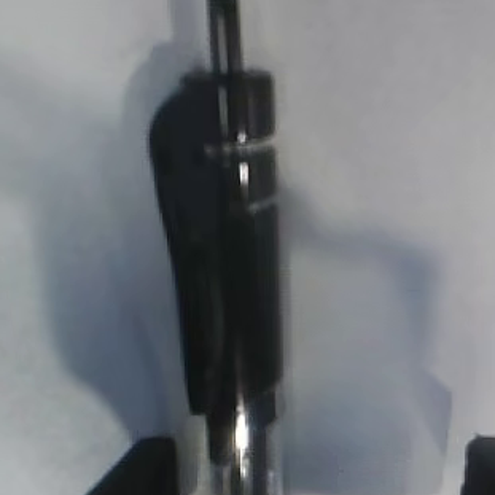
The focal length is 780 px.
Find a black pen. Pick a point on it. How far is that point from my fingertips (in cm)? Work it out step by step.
Where the fingertips would meet: at (320, 494), depth ≈ 12.0 cm
Black pen: at (237, 395), depth ≈ 10.9 cm
Ahead = object depth − fingertip depth = 10.9 − 12.0 = -1.1 cm
Right of the fingertips ≈ -1.2 cm
Down from the fingertips ≈ -1.7 cm
Straight-line distance = √(ahead² + right² + down²) = √((-1.1)² + (-1.2)² + (-1.7)²) = 2.4 cm
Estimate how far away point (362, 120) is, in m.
0.107
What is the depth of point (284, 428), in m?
0.123
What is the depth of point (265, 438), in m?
0.114
